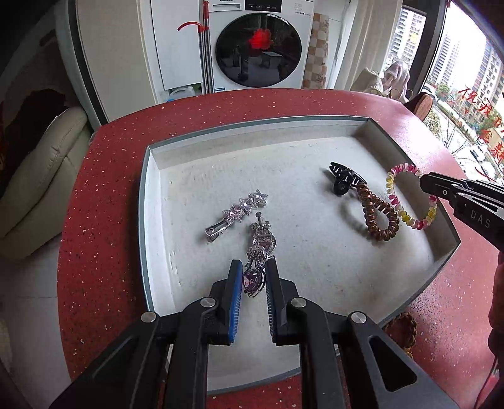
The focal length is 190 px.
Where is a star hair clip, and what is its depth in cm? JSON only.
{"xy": [256, 199], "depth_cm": 16.9}
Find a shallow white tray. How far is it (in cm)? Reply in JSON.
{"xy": [195, 175], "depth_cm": 18.8}
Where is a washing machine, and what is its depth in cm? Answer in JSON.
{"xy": [275, 51], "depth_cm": 80.5}
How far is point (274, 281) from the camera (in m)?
0.091
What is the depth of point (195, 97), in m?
0.288
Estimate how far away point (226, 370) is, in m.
0.104
